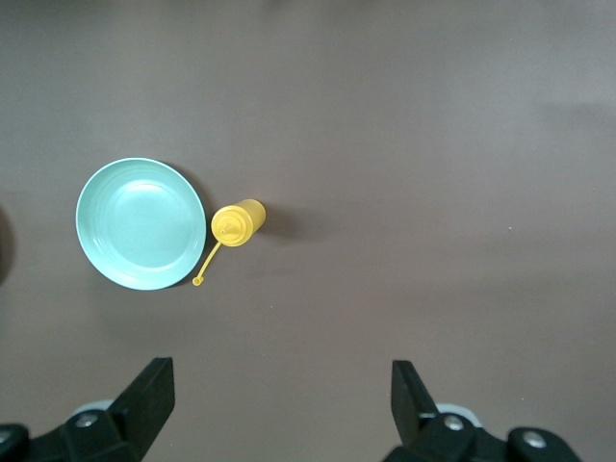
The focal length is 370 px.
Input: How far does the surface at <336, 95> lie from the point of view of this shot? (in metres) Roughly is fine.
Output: 0.53 m.
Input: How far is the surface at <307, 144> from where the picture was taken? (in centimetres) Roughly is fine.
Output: 54 cm.
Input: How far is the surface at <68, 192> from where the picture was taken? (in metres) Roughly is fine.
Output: 0.57 m.
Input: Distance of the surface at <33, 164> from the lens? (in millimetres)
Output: 570 mm.
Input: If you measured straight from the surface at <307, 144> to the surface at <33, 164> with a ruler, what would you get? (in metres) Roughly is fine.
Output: 0.43 m.
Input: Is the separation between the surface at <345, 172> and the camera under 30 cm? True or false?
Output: False.
